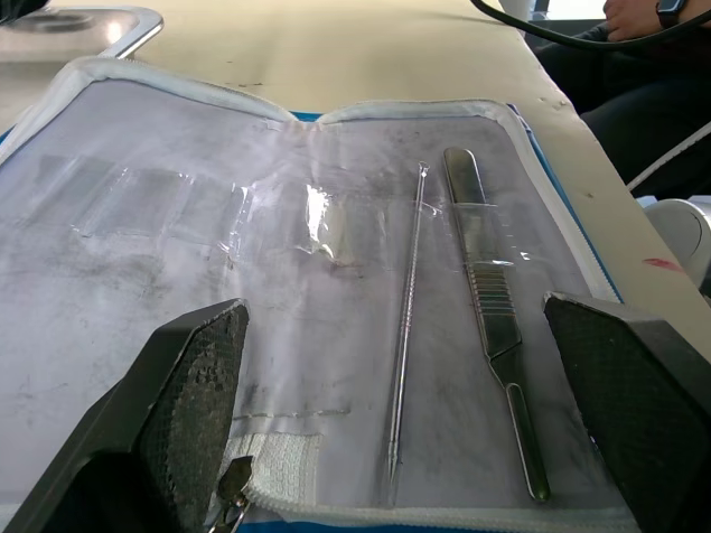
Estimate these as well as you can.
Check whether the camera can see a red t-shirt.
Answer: No
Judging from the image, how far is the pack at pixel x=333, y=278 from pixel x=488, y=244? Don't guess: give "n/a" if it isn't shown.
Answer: 1.8in
